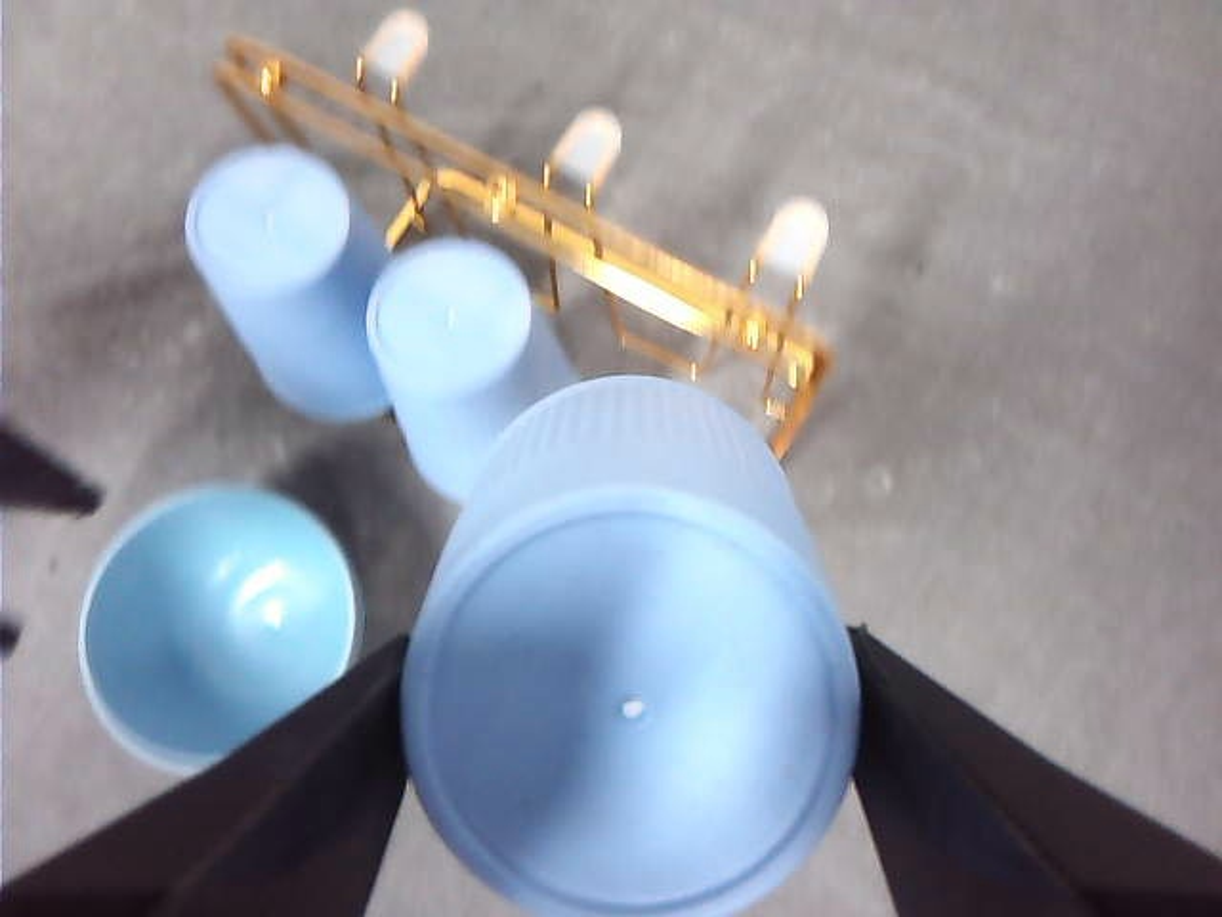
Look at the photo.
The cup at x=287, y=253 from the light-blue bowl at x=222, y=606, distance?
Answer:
~19.6 cm
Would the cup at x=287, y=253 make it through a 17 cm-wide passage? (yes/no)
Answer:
yes
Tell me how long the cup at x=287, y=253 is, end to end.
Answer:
Looks like 11.9 cm.
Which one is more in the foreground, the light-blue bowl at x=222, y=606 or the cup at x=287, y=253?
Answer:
The cup is nearer the lens.
